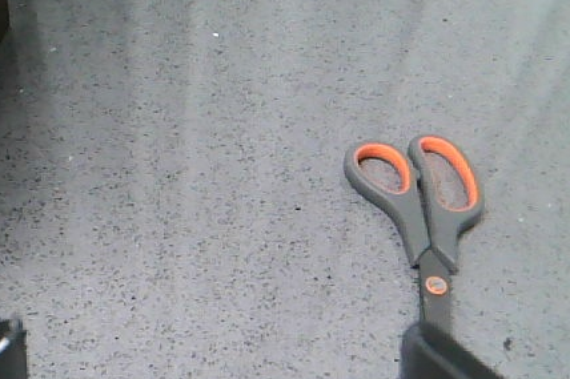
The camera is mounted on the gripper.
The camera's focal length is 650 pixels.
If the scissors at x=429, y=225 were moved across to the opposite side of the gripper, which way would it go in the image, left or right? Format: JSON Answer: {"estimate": "left"}
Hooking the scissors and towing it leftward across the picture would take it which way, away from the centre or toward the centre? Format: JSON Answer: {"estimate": "toward the centre"}
